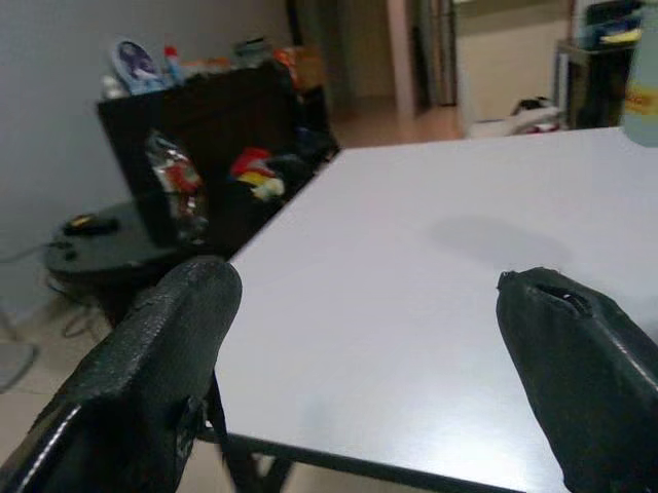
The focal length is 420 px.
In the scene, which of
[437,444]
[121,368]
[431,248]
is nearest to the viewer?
[121,368]

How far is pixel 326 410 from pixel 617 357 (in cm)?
25.0

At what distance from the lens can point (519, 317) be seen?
8.9cm

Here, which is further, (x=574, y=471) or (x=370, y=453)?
(x=370, y=453)

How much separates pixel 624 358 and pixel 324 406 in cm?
25.3

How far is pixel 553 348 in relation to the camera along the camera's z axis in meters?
0.077

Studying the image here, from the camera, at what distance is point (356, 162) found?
82.1 cm

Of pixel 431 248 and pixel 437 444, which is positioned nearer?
pixel 437 444

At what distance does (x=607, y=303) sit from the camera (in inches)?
2.81

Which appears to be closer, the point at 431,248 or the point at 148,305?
the point at 148,305

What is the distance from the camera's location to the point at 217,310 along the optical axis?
0.089 meters

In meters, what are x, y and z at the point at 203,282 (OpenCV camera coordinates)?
(-0.026, 0.007, 0.084)

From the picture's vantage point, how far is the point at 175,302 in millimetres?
73

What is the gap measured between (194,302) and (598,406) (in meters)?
0.070

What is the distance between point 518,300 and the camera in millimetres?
90

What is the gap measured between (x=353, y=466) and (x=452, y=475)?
0.060 m

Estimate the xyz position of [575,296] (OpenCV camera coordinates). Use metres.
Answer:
(0.044, 0.009, 0.075)

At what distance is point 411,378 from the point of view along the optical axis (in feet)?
0.975

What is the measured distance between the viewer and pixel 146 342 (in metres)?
0.064

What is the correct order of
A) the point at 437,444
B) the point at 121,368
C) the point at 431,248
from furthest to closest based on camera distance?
the point at 431,248 → the point at 437,444 → the point at 121,368

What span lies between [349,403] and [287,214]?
373 millimetres

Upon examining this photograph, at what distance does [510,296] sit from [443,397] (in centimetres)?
20.7

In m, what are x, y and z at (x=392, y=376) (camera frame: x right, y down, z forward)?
(0.043, 0.092, 0.303)
